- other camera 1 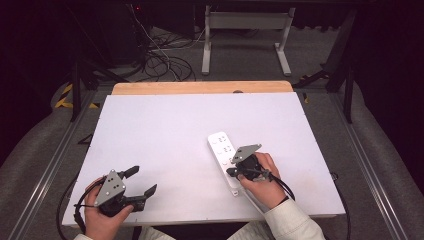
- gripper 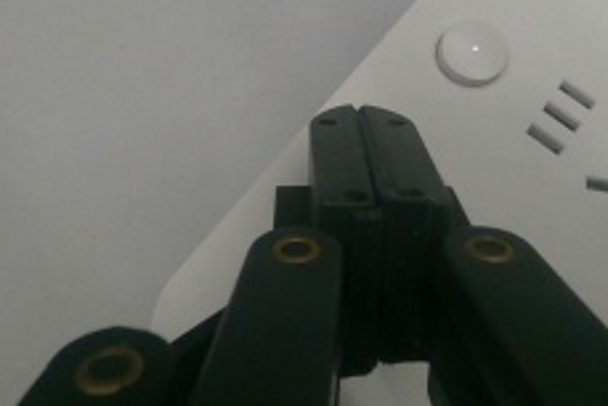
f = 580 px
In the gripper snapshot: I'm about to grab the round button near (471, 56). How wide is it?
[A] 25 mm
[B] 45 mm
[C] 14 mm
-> C
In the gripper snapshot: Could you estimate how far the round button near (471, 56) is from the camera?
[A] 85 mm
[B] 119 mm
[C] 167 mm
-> B
